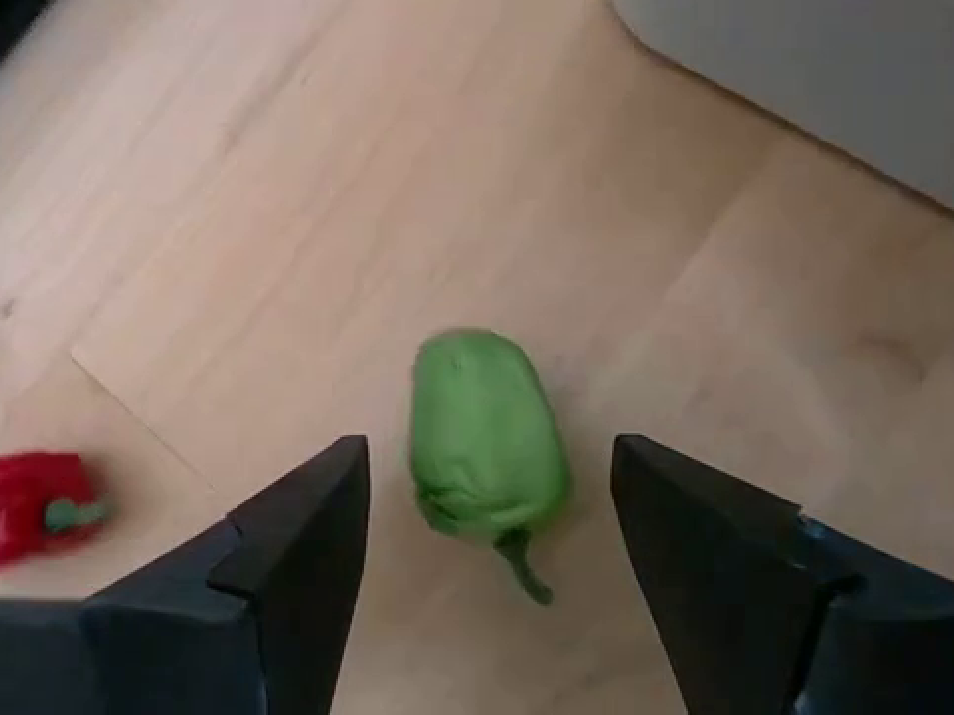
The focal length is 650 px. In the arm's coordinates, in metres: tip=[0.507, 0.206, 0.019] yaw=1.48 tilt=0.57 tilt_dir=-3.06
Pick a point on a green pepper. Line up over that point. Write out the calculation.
Green pepper: pixel (487, 445)
Spot straight below the gripper: (492, 476)
Gap right in the image: about 0.000 m
Gap up in the image: about 0.004 m
Image right, in the arm's axes = (cos(yaw), sin(yaw)) = (cos(1.48), sin(1.48)) = (0.091, 0.996)
Image up, in the arm's axes = (-sin(yaw), cos(yaw)) = (-0.996, 0.091)
Move = gap right * image right + gap up * image up = 0.000 * (0.091, 0.996) + 0.004 * (-0.996, 0.091) = (-0.004, 0.000) m
Goal = tip + move = (0.507, 0.206) + (-0.004, 0.000) = (0.503, 0.206) m
Distance to move = sqrt((-0.004)^2 + 0.000^2) = 0.004 m
Lined up before moving (within 0.02 m)? 0.004 < 0.02, so yes
